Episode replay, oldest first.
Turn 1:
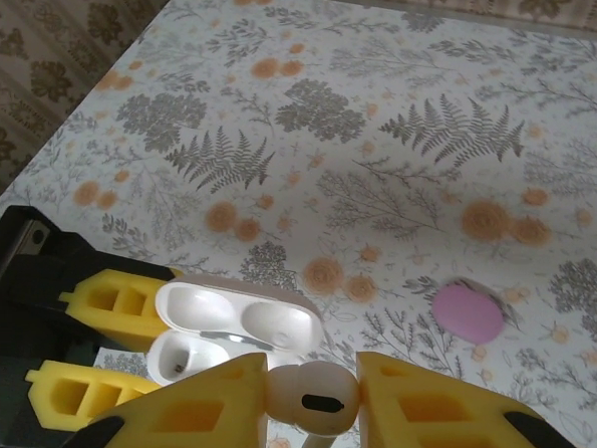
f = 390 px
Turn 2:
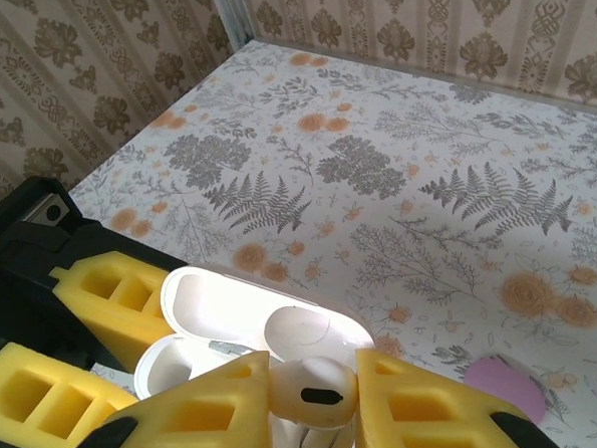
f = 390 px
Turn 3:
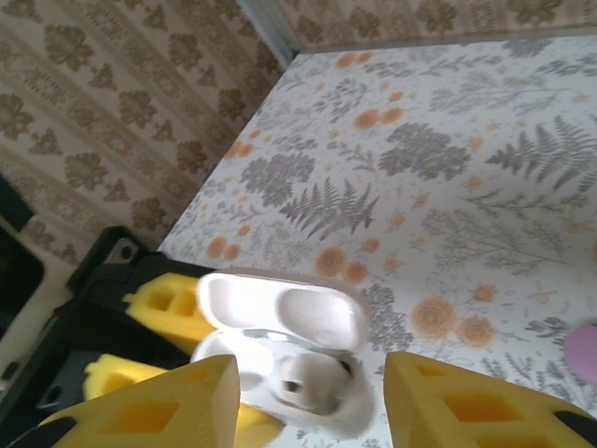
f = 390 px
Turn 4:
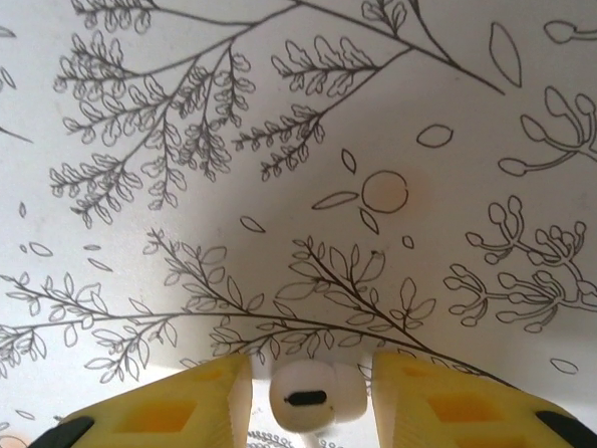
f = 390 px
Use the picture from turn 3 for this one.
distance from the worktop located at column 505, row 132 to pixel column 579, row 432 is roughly 46.3 centimetres
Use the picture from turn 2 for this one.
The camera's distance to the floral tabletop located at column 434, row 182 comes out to 46.5 centimetres.
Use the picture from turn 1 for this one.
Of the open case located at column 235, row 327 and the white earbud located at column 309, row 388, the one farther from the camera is the open case.
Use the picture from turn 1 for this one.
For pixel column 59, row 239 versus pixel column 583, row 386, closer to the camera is pixel column 59, row 239.
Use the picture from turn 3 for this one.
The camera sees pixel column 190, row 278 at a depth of 15.1 centimetres.
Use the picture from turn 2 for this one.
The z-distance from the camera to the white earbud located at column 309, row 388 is 7.9 centimetres.
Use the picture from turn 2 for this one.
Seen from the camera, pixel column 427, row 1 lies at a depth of 54.4 centimetres.
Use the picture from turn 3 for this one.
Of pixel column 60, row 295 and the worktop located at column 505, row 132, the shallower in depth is pixel column 60, row 295.
